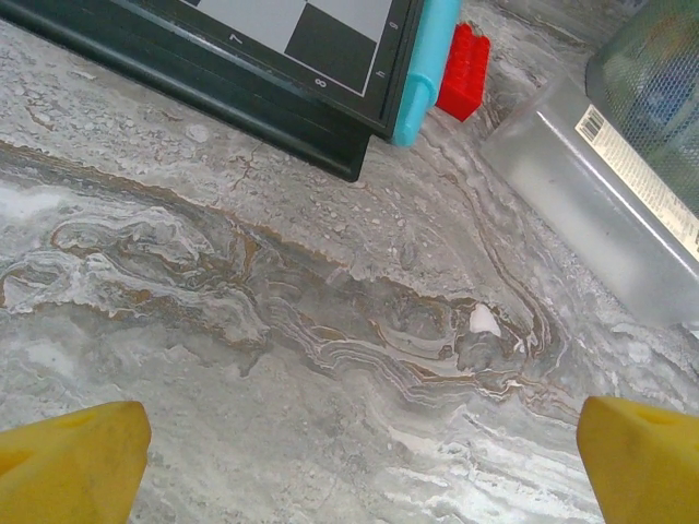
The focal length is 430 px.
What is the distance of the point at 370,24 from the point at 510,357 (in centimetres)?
19.5

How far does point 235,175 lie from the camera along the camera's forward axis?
206 millimetres

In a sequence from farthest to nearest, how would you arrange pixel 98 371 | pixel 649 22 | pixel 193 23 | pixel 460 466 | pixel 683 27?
1. pixel 649 22
2. pixel 683 27
3. pixel 460 466
4. pixel 193 23
5. pixel 98 371

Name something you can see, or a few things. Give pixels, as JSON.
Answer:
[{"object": "clear bottle", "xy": [595, 207]}]

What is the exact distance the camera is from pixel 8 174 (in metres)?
0.164

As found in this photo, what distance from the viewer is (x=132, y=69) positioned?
0.196 meters

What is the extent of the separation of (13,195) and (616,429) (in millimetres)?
206

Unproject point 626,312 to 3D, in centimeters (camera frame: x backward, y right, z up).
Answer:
(-29.5, 18.9, -3.5)

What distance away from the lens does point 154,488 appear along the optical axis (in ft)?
0.491

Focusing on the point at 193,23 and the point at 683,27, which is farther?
the point at 683,27

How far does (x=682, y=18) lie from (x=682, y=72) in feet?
0.131

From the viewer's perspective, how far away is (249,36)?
0.185 metres

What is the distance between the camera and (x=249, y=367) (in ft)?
0.583

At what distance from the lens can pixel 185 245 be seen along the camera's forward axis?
0.184 m

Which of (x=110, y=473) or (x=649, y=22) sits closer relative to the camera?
(x=110, y=473)

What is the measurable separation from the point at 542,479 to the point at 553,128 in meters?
0.190

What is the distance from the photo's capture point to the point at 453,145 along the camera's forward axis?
11.01 inches

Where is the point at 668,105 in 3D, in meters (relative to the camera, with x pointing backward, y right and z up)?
(-0.319, 0.237, 0.119)
